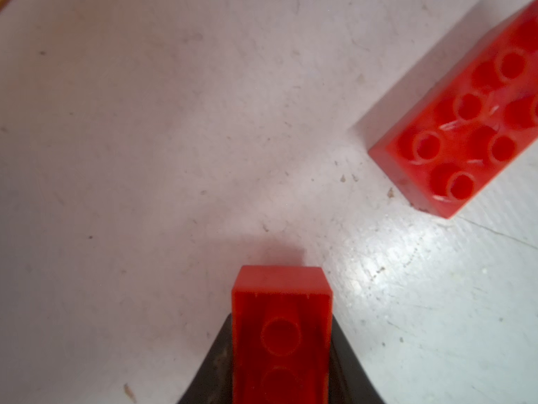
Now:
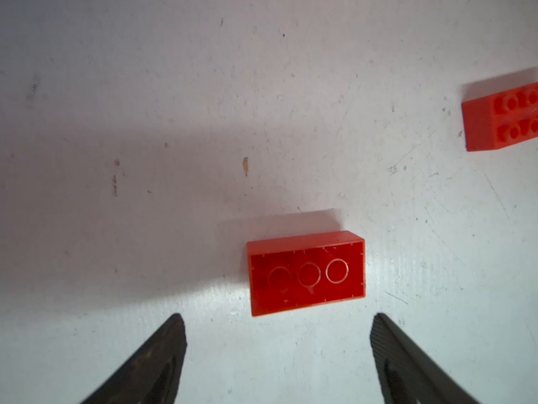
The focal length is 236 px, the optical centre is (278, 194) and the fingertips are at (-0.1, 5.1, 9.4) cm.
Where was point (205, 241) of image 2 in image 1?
out of view
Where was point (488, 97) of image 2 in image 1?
[393, 133]
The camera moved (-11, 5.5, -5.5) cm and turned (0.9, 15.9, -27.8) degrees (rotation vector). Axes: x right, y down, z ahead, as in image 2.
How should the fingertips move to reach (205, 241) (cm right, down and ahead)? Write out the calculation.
In image 1: out of view, so can't triangulate
Estimated depth ≈ 13.5 cm
Right of the camera ≈ -4.2 cm
Down from the camera ≈ 2.5 cm
From the fingertips = (right, down, depth) - fingertips = (-4.2, 2.5, 13.5) - (-0.1, 5.1, 9.4) = (-4.1, -2.6, 4.1) cm
Would closing now pinch that exact spot? no
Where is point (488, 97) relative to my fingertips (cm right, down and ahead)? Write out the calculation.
In image 1: (393, 133)
Lens distortion: small
Corrected for the turn = (393, 133) rotated by (-0.9, -15.9, 27.8) degrees = (334, 182)
Disparity in x = 334 - 488 = -154 px
Pixels from centre = 334 - 278 = 56 px
Depth = (focal length · move right - pixels from centre · move ahead) / disparity = (236 · (-11) - 56 · (-5.5)) / (-154) = (-2596 - (-308)) / (-154) = -2288 / (-154) = 14.9 cm
Right of the camera ≈ 13.3 cm
Down from the camera ≈ -5.7 cm
From the fingertips = (right, down, depth) - fingertips = (13.3, -5.7, 14.9) - (-0.1, 5.1, 9.4) = (13.4, -10.8, 5.5) cm
Would closing now pinch that exact spot? no
